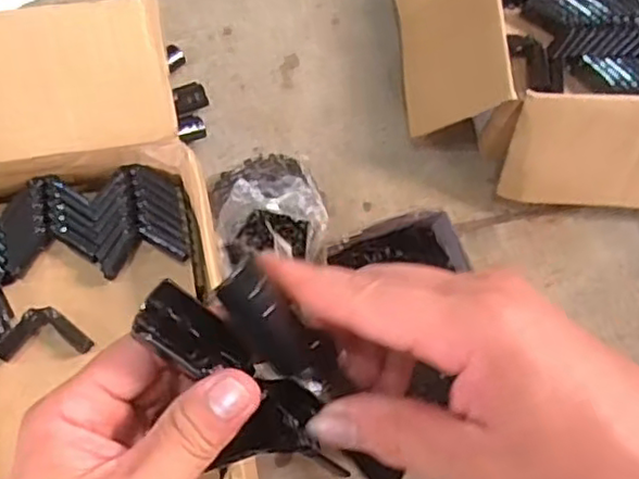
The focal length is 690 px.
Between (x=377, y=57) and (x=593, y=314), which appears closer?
(x=593, y=314)

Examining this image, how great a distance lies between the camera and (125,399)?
0.279 metres

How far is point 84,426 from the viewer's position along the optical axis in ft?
0.871

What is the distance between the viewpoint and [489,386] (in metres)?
0.241

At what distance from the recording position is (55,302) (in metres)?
0.664

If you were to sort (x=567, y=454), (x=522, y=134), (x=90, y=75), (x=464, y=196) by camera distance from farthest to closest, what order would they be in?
(x=464, y=196) → (x=522, y=134) → (x=90, y=75) → (x=567, y=454)

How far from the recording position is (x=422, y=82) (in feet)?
2.639

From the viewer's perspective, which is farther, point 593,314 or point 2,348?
point 593,314

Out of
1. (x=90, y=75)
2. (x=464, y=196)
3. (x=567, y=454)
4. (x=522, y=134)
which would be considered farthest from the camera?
(x=464, y=196)

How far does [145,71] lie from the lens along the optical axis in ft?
2.058

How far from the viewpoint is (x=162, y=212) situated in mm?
689

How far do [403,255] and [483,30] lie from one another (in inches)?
10.29

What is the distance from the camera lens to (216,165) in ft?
2.536

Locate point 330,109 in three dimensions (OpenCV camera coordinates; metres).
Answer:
(0.013, -0.157, 0.824)

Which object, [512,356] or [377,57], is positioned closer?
[512,356]

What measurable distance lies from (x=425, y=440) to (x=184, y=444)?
87 millimetres

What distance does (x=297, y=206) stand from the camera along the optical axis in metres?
0.702

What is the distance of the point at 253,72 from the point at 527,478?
0.670m

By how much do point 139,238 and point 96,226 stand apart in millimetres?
44

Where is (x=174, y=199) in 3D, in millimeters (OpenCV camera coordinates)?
(-150, -42, 704)

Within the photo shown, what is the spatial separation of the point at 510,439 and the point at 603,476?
0.101 ft

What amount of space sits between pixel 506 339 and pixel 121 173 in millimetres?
532

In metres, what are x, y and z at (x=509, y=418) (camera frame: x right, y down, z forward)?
(0.063, 0.059, 0.240)
